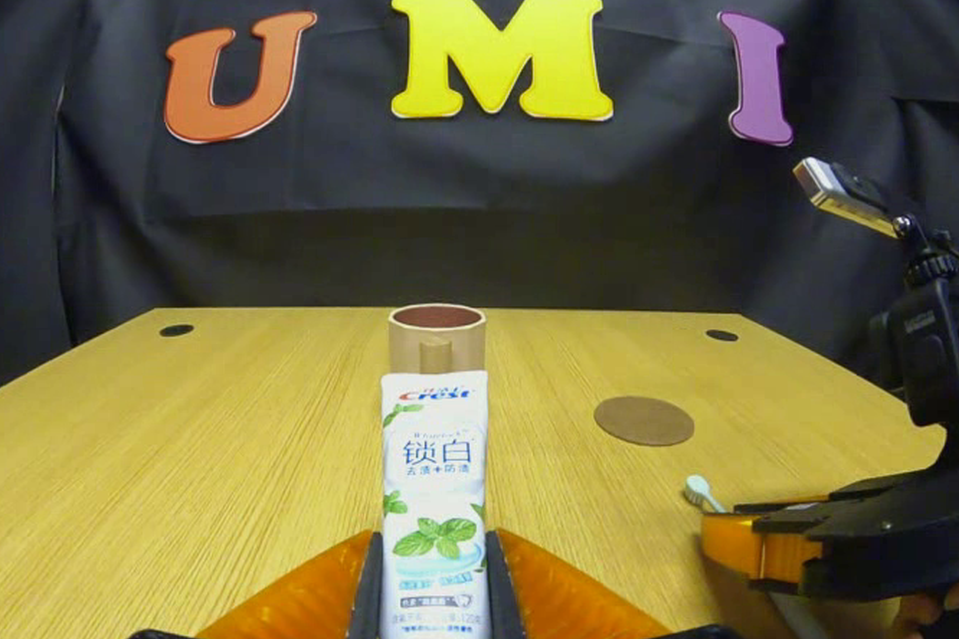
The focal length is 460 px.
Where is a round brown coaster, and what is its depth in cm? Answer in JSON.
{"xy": [637, 418], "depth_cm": 35.6}
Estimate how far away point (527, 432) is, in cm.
33.7
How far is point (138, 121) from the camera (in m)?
0.589
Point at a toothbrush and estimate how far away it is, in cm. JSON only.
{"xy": [694, 490], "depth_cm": 24.4}
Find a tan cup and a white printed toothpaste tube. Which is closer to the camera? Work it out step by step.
Tan cup: pixel (438, 331), depth ≈ 29.4 cm
White printed toothpaste tube: pixel (432, 626), depth ≈ 10.0 cm
Compare the depths: 10.0 < 29.4
Answer: white printed toothpaste tube
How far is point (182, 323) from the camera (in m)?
0.591
